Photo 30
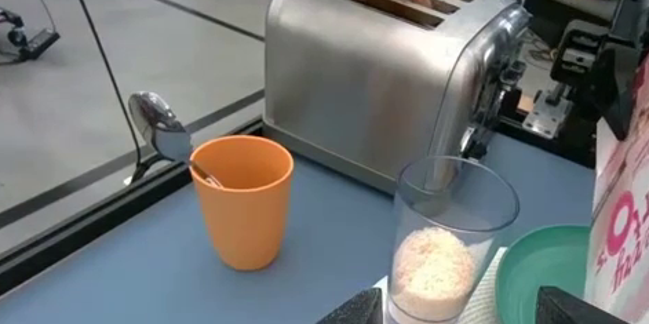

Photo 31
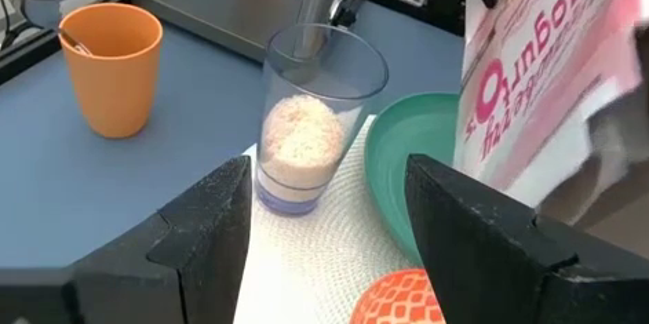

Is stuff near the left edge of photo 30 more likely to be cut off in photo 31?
Yes
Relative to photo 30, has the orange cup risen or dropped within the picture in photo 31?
Risen
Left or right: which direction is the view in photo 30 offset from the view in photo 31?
Left
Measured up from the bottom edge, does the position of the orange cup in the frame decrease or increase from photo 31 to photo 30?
Decrease
